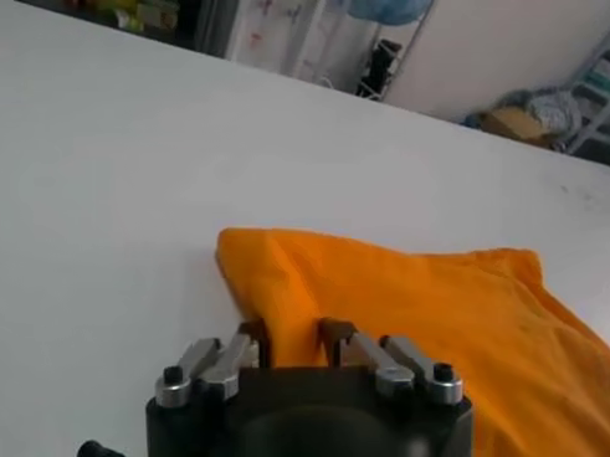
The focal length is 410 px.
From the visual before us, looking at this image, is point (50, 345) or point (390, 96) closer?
point (50, 345)

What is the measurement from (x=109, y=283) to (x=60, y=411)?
0.071 meters

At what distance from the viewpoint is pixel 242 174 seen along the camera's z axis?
34.9 centimetres

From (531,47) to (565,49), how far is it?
0.227 metres

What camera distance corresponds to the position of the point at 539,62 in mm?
2286

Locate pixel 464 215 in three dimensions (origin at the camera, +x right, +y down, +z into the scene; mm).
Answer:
(171, -14, 459)

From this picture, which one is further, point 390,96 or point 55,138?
point 390,96

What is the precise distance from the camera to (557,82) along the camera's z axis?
241.8 centimetres

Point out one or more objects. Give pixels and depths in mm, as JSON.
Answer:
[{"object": "orange cloth", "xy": [409, 311], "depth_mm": 286}]

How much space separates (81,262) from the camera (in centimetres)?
21.8

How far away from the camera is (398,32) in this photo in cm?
191.6

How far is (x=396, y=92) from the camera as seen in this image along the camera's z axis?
2149 millimetres

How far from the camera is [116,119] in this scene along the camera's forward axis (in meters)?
0.334

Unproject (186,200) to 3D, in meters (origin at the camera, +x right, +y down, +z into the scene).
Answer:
(-0.087, -0.020, 0.294)

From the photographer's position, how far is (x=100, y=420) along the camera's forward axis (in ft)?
0.541

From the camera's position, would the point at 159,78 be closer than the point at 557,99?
Yes

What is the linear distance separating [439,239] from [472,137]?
0.362 m

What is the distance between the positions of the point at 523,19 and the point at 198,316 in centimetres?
240.9
